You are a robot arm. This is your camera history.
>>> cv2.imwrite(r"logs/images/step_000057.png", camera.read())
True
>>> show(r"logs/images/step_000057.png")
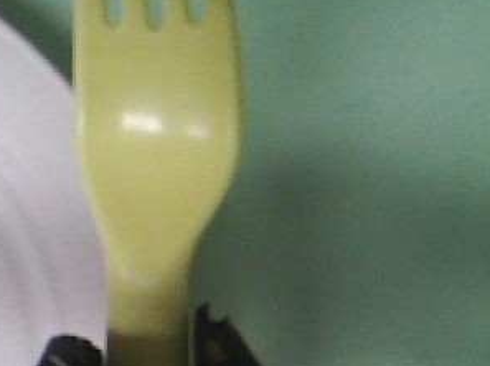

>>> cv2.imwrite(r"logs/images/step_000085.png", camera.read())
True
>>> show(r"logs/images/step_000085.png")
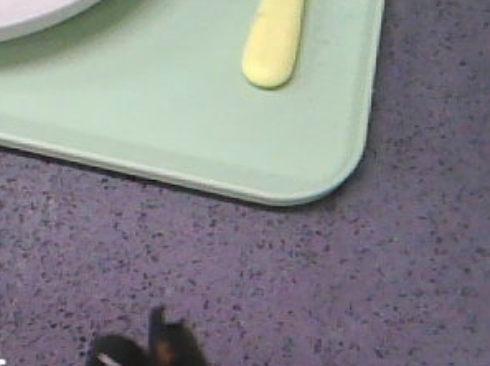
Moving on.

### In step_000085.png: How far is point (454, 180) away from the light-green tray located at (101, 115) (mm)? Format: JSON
{"answer_mm": 145}

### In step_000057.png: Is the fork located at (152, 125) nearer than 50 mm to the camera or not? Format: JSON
{"answer": false}

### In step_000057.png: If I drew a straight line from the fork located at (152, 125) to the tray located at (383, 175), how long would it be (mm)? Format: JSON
{"answer_mm": 126}

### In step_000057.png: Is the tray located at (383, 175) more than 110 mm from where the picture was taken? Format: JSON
{"answer": true}

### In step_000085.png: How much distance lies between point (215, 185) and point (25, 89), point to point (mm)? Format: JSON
{"answer_mm": 95}

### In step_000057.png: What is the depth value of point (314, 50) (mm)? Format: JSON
{"answer_mm": 226}

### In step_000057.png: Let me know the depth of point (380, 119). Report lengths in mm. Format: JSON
{"answer_mm": 228}

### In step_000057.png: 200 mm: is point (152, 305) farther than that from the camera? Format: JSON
{"answer": false}

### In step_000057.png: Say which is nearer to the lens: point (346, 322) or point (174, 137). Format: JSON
{"answer": "point (174, 137)"}

